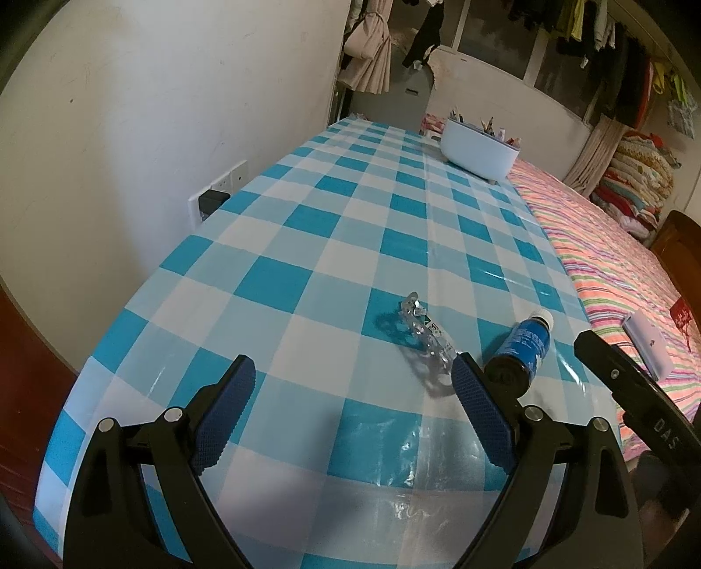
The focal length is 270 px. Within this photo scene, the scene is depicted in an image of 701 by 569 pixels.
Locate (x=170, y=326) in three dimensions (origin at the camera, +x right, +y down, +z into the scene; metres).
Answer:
(-0.147, 0.031, 0.181)

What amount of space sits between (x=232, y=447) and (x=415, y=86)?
81.43 inches

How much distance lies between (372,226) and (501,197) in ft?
1.355

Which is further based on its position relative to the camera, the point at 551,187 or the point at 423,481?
the point at 551,187

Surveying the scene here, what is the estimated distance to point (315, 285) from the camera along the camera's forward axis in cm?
24.3

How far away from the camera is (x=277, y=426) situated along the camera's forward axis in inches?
5.98

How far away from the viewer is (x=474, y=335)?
0.236m

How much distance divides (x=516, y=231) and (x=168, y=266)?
535 mm

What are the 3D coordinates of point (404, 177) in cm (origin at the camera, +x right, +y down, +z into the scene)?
(9.7, -20.6, 47.0)

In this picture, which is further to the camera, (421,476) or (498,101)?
(498,101)

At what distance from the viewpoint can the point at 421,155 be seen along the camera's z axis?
2.019ft

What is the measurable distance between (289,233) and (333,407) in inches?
7.57

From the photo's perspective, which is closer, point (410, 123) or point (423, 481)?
point (423, 481)

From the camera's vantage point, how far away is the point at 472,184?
1.794 feet

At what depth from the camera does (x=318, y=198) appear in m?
0.354

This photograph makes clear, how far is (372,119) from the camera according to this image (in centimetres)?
171.8

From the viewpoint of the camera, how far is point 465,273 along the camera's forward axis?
0.989 feet
